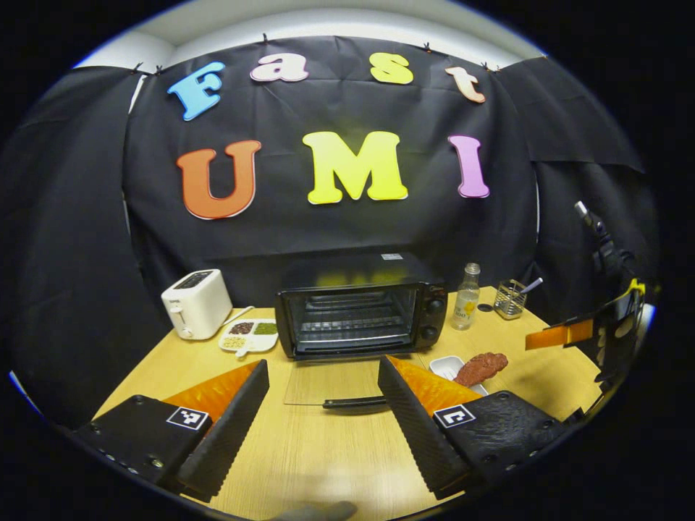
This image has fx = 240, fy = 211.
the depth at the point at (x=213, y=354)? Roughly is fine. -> 426 millimeters
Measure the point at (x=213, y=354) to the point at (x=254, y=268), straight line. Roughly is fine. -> 342 millimeters
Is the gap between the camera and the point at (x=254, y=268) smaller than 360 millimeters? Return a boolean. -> False
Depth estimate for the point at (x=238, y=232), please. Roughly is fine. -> 662 millimeters
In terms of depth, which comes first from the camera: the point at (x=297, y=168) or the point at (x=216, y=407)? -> The point at (x=216, y=407)
